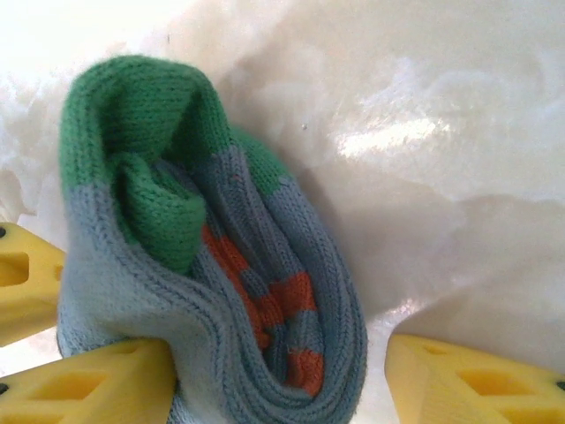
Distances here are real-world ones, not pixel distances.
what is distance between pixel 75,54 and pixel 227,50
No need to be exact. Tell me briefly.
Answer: I get 7 centimetres.
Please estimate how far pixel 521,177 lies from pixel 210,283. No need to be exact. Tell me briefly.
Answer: Around 7 centimetres, point to point.
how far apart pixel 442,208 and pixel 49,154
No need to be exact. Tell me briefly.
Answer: Looks like 15 centimetres.
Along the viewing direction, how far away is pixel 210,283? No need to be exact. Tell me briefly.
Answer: Somewhere near 8 centimetres.
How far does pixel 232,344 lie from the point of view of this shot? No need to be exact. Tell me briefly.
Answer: Roughly 7 centimetres from the viewpoint.
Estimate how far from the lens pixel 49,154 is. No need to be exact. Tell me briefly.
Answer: 15 centimetres, roughly.
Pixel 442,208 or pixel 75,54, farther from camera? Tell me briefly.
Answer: Pixel 75,54, it's more distant.
